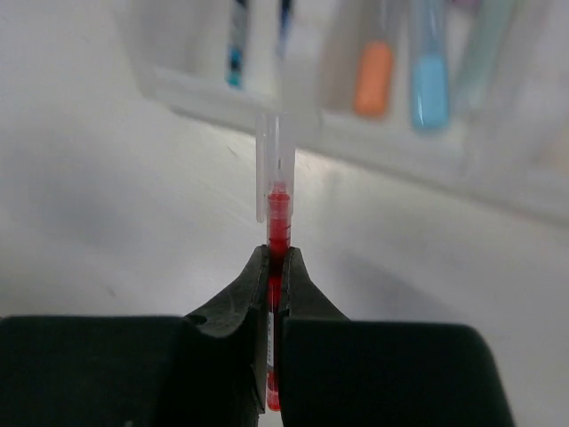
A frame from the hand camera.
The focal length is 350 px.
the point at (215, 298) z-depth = 89 millimetres
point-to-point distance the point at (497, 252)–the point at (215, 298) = 216 millimetres
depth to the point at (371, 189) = 249 millimetres
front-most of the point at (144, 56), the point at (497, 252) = the point at (497, 252)
